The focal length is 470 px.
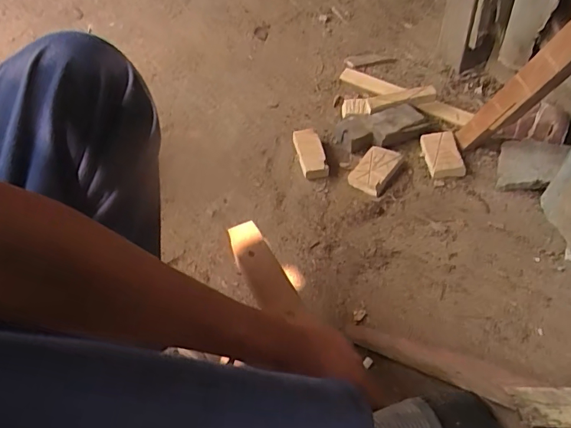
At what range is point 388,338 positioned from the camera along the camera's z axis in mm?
611

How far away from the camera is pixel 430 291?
0.659 meters

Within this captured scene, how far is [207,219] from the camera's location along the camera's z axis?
0.758 m

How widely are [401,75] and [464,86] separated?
12.7 centimetres

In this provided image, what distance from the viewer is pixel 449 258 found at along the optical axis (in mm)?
694

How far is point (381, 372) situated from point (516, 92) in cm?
45.0

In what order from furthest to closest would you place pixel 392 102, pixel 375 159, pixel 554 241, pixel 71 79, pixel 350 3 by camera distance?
pixel 350 3, pixel 392 102, pixel 375 159, pixel 554 241, pixel 71 79

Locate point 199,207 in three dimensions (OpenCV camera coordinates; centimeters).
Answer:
(-14.3, -1.0, 78.0)

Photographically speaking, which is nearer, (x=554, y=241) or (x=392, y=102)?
(x=554, y=241)

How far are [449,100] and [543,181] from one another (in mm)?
262

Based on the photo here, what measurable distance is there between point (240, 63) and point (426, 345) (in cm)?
69.4

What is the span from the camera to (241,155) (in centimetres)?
87.3

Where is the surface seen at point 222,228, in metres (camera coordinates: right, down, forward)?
(-0.099, 0.023, 0.738)

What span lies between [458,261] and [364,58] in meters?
0.547

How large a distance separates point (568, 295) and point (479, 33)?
1.702ft

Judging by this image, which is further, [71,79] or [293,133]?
[293,133]

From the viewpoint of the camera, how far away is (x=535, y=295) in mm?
644

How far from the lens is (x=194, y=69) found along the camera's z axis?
104.8 cm

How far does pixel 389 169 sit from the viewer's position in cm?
79.9

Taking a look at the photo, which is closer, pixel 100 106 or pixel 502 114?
pixel 100 106

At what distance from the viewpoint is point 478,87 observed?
941 mm

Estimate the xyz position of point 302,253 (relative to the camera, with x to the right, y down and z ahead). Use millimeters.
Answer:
(26, 59, 713)

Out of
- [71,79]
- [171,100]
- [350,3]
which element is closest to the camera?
[71,79]
